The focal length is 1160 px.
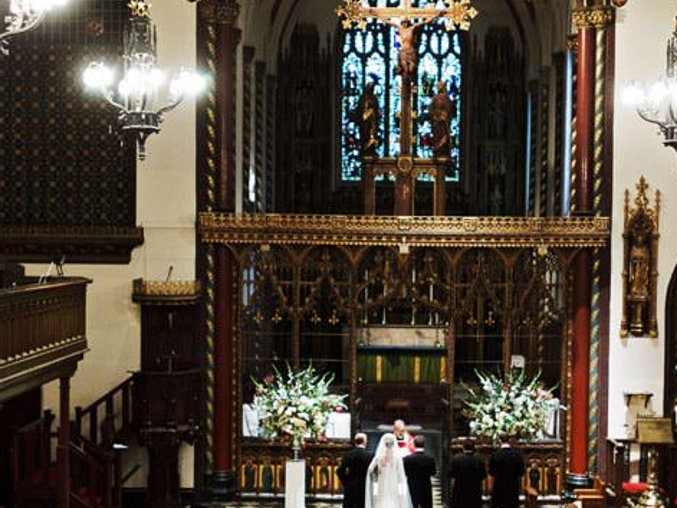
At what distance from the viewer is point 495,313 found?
18702 mm

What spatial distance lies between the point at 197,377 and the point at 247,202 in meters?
6.83

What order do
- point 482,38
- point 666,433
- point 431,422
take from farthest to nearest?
point 482,38, point 431,422, point 666,433

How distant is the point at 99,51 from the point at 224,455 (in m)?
6.88

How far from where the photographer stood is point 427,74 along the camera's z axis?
103 ft

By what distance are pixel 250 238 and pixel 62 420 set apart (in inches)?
175

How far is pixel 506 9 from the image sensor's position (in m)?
30.3

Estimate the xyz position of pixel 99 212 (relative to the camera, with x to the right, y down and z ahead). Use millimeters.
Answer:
(-3881, -677, 19118)

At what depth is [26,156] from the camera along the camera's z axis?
19249 millimetres

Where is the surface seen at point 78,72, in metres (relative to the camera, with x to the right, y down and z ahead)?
(-4.23, -2.95, 19.18)

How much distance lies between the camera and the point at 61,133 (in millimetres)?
19256

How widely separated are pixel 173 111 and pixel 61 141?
197 cm

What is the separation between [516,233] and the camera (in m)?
18.3

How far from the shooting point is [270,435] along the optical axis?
1829cm

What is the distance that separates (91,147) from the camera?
756 inches

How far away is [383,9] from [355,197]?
13.1m

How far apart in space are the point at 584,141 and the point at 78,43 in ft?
27.6

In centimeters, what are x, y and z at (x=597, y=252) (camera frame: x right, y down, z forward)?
(418, -2, 1850)

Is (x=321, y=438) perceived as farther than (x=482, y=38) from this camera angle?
No

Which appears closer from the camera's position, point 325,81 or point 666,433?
point 666,433

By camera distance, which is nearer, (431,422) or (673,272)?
(673,272)

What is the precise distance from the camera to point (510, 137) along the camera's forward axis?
101 ft

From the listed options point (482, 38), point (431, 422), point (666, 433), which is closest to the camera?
point (666, 433)
